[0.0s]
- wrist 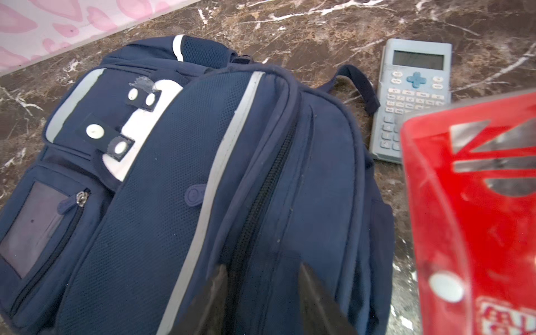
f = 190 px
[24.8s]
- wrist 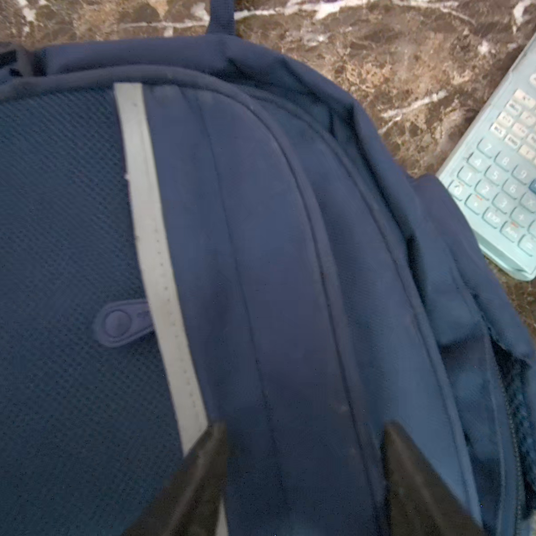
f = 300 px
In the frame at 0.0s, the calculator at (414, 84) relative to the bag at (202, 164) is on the right.
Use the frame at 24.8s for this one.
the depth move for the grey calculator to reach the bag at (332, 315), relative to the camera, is closer
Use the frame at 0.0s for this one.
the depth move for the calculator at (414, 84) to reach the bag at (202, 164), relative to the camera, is closer
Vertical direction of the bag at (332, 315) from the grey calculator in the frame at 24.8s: down
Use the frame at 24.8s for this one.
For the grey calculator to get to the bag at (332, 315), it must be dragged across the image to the left.
